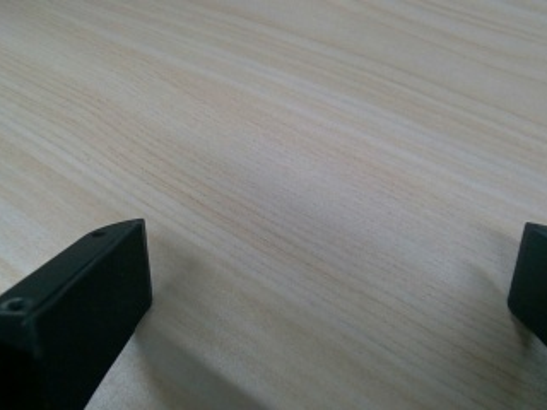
The spot at (79, 251) has a depth from the camera of 6.4 centimetres.
In this image, the depth of the spot at (544, 222) is roughly 10.3 centimetres.
The distance from the camera to the spot at (170, 337) comes out to 9.5 centimetres.
In this photo, of the spot at (462, 386) and the spot at (224, 23), the one closer to the camera is the spot at (462, 386).
The range from the camera to the spot at (378, 386) is 8.7 centimetres.
The distance from the camera to the spot at (236, 311) is 9.7 centimetres.
